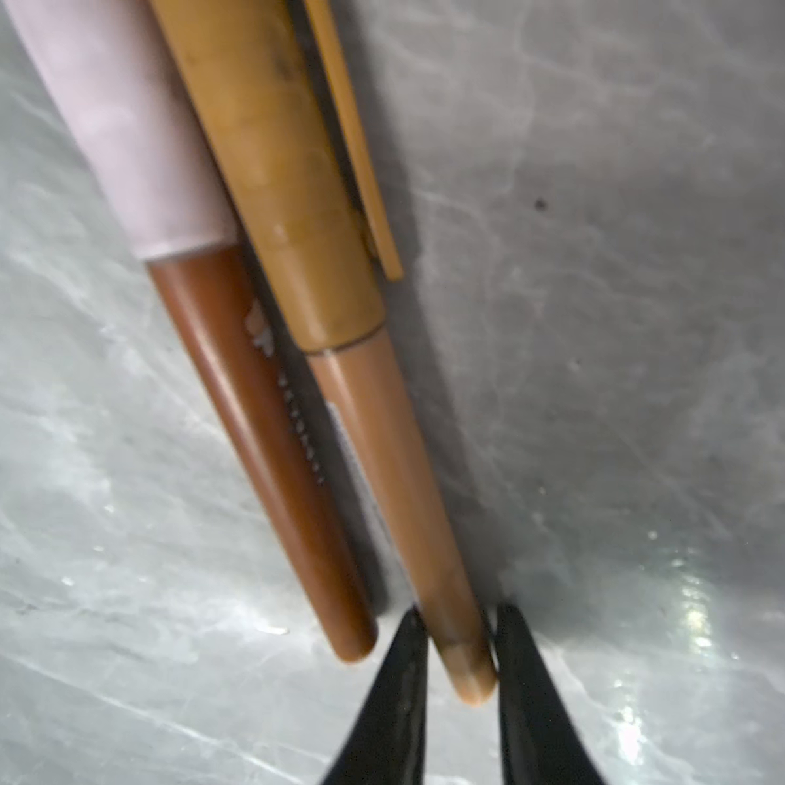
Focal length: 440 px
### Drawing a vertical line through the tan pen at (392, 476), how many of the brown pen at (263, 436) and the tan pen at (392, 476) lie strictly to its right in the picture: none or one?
None.

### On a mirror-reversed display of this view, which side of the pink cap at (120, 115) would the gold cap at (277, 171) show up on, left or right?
Left.

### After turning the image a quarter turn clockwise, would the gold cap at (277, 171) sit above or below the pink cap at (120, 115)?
Below.

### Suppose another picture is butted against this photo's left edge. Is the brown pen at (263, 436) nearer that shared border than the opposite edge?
Yes.

